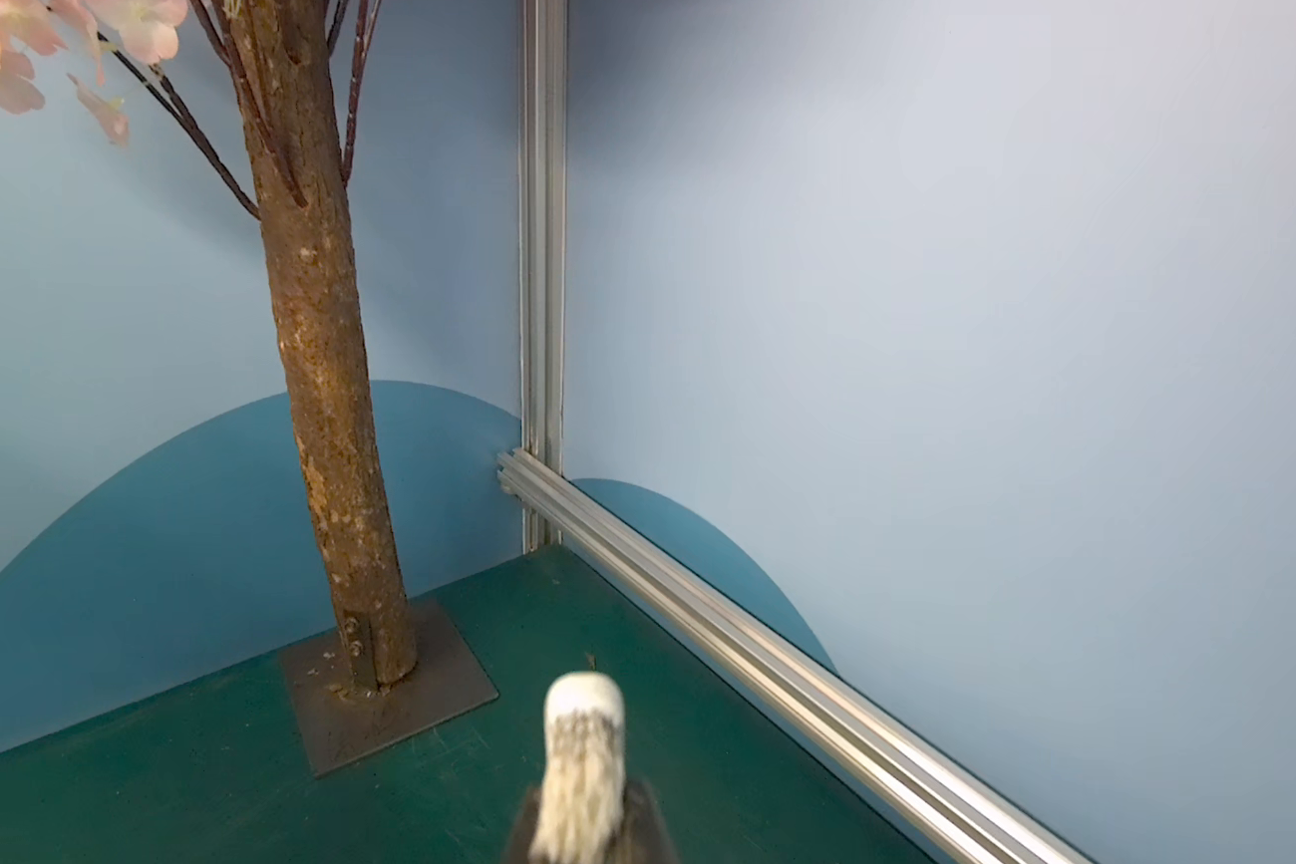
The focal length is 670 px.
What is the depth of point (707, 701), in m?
0.561
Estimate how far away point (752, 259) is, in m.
0.479
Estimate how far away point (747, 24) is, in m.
0.442
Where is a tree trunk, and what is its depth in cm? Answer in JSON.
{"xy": [283, 14], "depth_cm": 35.0}
